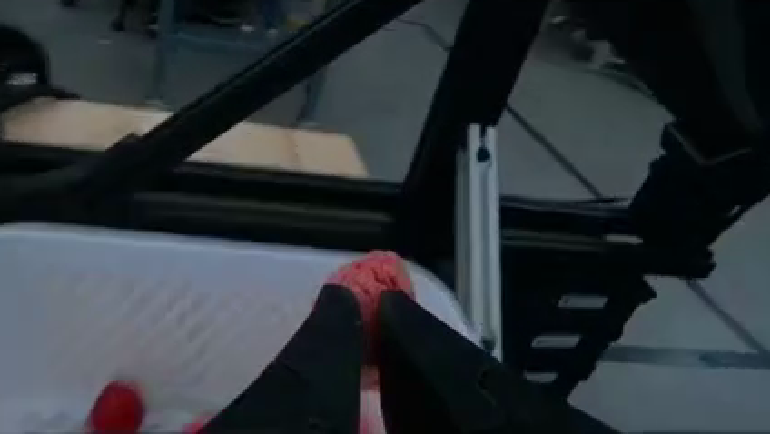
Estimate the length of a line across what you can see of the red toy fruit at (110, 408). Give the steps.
True size ≈ 2.2 cm
Endpoints: (91, 408), (144, 408)
Size in pixels = 144 − 91 = 53 px
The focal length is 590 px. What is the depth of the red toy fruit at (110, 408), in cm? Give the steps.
Distance from the camera = focal length × true size ÷ size in pixels = 590 × 2.2 ÷ 53 = 24.5 cm
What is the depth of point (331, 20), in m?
0.321
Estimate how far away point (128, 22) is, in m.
3.079
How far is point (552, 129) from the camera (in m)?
3.279
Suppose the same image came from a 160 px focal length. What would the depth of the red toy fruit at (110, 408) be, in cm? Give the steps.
Distance from the camera = focal length × true size ÷ size in pixels = 160 × 2.2 ÷ 53 = 6.6 cm
